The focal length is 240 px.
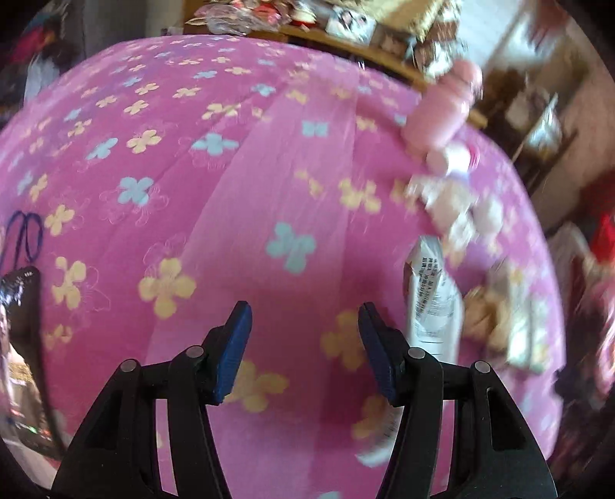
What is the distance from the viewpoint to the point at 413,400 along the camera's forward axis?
0.053 metres

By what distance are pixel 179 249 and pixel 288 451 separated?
6.04 inches

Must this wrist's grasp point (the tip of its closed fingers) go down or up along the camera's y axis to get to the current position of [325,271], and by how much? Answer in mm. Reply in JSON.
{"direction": "up", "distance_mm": 20}

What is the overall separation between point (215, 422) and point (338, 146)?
276 mm

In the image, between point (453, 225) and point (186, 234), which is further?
point (453, 225)

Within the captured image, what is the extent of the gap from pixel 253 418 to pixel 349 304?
10.1cm

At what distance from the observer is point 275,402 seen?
0.121m

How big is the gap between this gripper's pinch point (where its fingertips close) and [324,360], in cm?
3.9

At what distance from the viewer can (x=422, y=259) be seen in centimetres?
12.7

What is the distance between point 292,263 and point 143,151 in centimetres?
18.9

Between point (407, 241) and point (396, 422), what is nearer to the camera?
point (396, 422)

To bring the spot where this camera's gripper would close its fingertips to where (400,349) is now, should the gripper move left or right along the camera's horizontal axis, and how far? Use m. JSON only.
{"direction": "right", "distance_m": 0.036}

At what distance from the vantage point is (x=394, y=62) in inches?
34.65

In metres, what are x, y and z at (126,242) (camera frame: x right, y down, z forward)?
(-0.133, -0.006, 0.140)

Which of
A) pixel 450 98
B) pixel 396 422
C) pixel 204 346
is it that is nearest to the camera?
pixel 204 346

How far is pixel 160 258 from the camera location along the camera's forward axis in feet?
0.470

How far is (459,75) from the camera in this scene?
184mm

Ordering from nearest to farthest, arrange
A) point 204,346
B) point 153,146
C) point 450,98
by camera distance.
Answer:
point 204,346 → point 153,146 → point 450,98

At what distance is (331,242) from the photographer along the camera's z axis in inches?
7.22

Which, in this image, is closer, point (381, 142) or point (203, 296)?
point (203, 296)

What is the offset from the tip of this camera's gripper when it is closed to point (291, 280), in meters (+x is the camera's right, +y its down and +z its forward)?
(-0.009, -0.015, 0.031)

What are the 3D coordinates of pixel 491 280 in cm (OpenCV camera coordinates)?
(20.7, 3.2, 20.1)

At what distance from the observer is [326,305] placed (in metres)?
0.159

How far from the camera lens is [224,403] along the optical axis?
0.113 meters

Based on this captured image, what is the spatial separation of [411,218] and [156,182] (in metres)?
0.243

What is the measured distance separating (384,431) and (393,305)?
0.098 m

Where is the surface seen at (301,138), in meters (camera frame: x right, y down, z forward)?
(-0.003, -0.123, 0.239)
